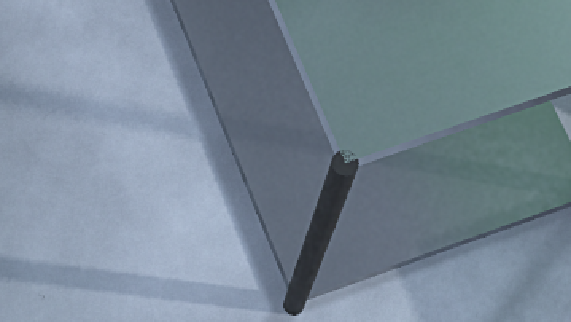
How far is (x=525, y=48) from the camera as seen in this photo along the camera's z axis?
2.091 feet

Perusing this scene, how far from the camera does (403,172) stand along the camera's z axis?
2.682ft

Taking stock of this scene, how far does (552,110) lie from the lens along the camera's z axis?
0.839m

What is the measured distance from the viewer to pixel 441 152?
32.43 inches

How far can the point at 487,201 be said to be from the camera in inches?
32.14

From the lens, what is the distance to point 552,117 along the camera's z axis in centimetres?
83.7

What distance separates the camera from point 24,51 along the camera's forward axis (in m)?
0.832

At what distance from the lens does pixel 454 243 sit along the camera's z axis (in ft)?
2.646

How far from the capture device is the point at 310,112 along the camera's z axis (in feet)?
2.706
